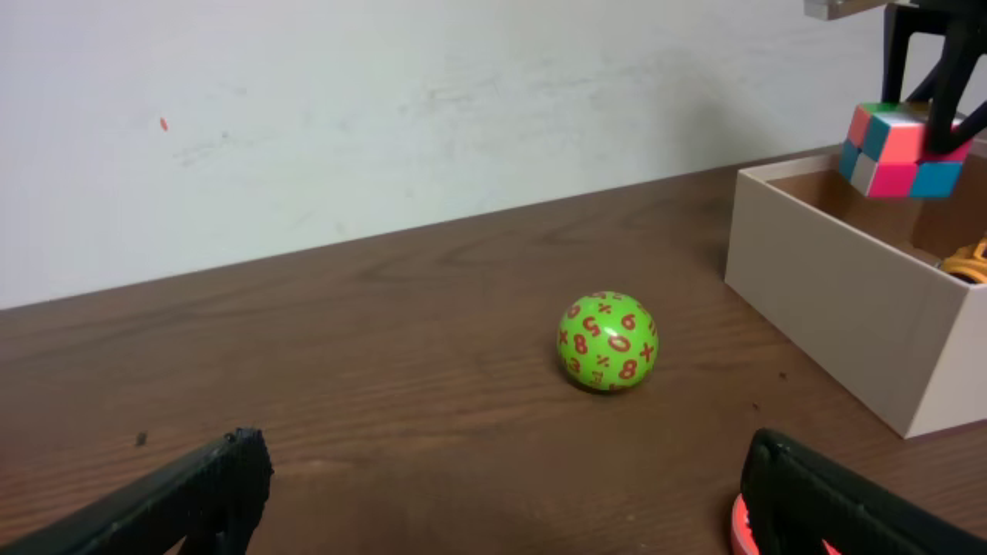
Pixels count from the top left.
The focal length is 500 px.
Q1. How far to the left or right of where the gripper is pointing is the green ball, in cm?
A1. right by 7

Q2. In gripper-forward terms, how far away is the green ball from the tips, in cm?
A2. 19

